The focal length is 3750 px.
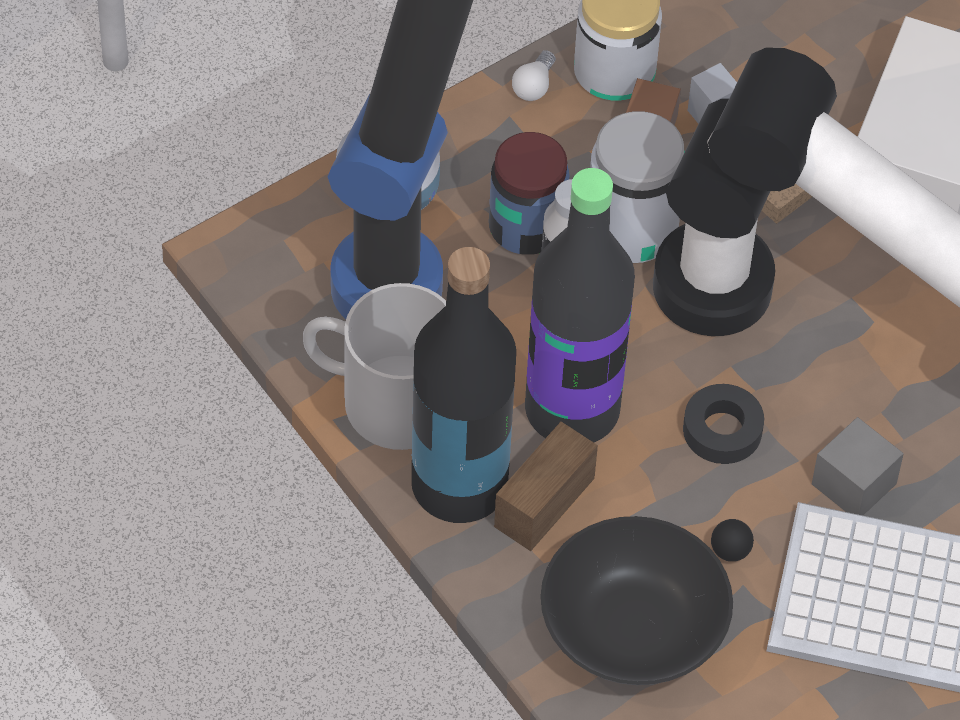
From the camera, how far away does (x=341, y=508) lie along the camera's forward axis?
3.821m

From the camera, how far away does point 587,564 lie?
9.445ft

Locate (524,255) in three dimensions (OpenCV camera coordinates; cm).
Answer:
(3.6, -8.5, 305.4)

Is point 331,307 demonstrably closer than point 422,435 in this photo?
No

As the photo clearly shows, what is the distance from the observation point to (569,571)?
2869 mm

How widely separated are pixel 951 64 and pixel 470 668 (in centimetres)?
93.8

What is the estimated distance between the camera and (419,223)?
2942mm

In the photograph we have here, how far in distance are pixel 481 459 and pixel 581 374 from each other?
0.340ft

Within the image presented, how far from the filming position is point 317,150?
4064 millimetres

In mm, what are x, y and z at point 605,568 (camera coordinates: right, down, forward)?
(96, 160, 2885)

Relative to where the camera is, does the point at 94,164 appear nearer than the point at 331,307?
No

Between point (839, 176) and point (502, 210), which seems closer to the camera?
point (839, 176)

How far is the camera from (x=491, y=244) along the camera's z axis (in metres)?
3.059

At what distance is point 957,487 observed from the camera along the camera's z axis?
2.945 metres

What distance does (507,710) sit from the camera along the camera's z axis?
12.140ft

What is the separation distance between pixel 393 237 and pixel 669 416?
0.264 metres

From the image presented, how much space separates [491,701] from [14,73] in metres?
0.927

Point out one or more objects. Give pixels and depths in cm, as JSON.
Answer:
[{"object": "ball", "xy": [732, 540], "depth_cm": 287.8}, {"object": "bulb", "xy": [533, 77], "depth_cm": 311.6}]
